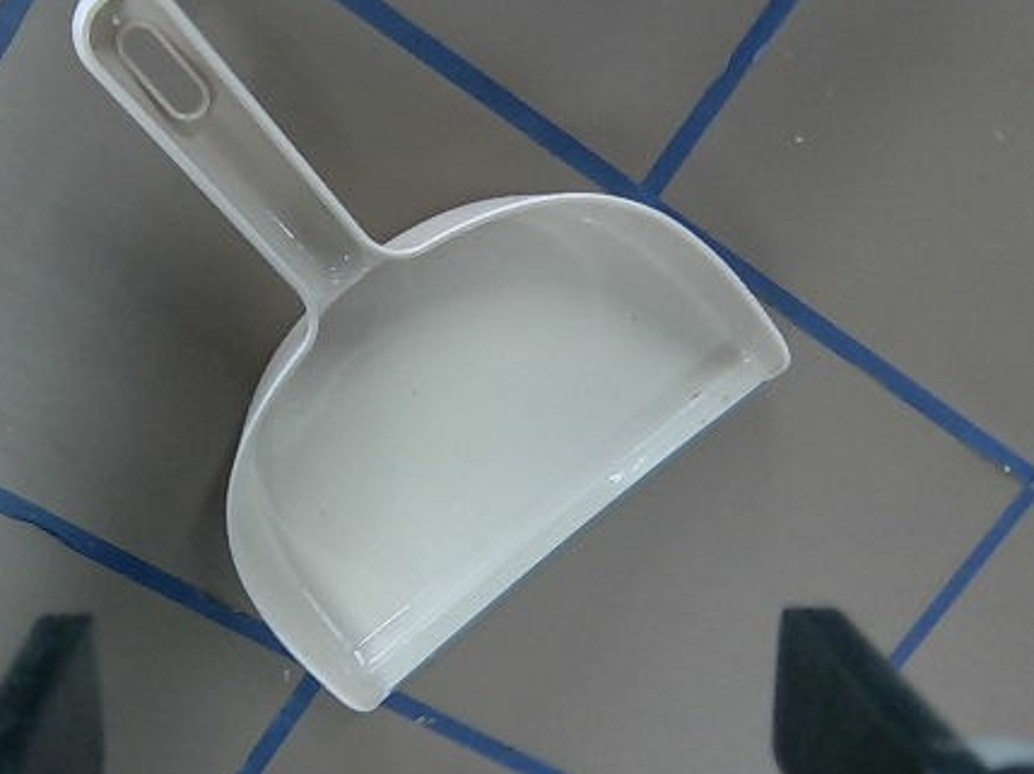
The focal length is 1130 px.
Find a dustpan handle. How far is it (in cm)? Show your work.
Location: (138, 42)
Edges: (184, 169), (256, 104)
Span in pixels = √((256 - 184)² + (169 - 104)²) = 97 px
True span ≈ 3.5 cm
Distance = focal length × true span / span in pixels = 1130 × 3.5 / 97 = 40.8 cm
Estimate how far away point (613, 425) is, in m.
0.461
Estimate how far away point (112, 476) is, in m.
0.437
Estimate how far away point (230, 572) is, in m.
0.456
